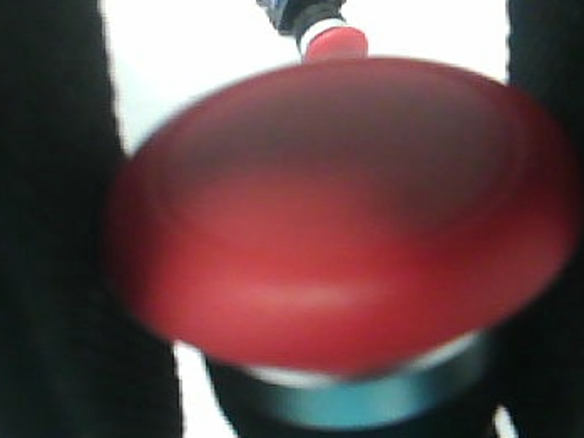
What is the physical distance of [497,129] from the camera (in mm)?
61

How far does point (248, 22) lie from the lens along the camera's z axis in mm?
457

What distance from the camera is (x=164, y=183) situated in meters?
0.06

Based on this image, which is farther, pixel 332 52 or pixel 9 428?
pixel 332 52

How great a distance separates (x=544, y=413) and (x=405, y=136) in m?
0.03

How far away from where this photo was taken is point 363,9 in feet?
1.61

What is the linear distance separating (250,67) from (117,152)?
37.4 cm

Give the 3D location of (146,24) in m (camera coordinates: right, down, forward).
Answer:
(-0.071, -0.096, 0.429)

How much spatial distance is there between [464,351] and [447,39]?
1.488 ft

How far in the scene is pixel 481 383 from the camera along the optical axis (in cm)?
7.1

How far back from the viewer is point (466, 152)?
5.9 cm

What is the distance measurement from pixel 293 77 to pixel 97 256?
0.02 m

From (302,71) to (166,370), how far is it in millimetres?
34

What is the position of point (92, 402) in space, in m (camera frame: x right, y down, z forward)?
(-0.015, 0.014, 0.064)

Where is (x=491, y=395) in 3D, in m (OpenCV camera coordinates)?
(0.018, 0.016, 0.075)

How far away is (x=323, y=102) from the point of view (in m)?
0.07

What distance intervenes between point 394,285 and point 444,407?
0.02 m

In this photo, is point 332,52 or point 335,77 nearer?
point 335,77

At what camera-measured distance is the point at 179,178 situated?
0.06 m

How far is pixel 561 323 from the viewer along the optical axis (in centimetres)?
6.8
